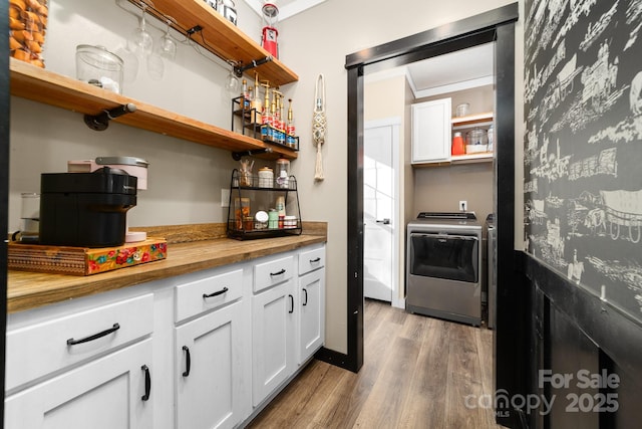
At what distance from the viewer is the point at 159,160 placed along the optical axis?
141 cm

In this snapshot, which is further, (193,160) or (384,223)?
(384,223)

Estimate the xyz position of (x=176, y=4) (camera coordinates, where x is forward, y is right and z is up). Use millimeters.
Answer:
(1281, -726, 1050)

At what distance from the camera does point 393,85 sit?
3.03 m

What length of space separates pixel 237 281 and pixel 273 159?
1.21 metres

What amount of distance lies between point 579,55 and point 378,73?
2637mm

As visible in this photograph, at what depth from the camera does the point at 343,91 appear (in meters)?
1.81

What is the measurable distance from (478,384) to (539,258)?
3.56 ft

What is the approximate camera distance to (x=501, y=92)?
1.33m

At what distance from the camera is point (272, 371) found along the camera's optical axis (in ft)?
4.49

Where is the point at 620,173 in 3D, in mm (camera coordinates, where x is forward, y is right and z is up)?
(556, 650, 89)

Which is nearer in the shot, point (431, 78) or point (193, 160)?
point (193, 160)

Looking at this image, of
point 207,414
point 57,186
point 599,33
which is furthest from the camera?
point 207,414

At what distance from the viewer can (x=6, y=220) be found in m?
0.47

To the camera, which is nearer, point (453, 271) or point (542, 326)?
point (542, 326)

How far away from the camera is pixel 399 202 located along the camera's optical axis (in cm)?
297

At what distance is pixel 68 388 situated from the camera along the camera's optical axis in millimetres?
654

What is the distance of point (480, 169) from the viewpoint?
3.26m

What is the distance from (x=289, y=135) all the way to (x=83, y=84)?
45.7 inches

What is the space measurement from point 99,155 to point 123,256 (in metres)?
0.64

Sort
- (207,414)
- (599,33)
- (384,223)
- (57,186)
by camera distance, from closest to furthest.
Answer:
(599,33) → (57,186) → (207,414) → (384,223)

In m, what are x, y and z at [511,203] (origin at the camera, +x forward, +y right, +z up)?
(1.32, 0.98, 0.06)

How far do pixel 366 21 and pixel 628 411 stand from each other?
2111 millimetres
